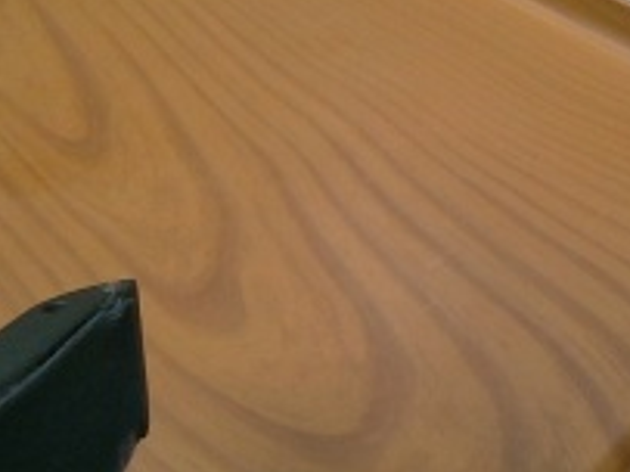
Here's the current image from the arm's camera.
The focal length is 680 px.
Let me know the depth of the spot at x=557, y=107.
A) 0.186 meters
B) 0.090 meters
A
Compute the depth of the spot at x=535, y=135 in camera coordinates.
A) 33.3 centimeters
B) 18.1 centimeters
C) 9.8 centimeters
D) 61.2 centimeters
B
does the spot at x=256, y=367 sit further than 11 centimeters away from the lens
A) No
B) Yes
B
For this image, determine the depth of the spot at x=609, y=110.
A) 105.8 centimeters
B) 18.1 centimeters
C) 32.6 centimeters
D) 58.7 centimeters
B
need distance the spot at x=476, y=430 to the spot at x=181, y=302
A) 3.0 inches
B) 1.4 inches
A
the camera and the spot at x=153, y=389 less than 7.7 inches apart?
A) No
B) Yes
B
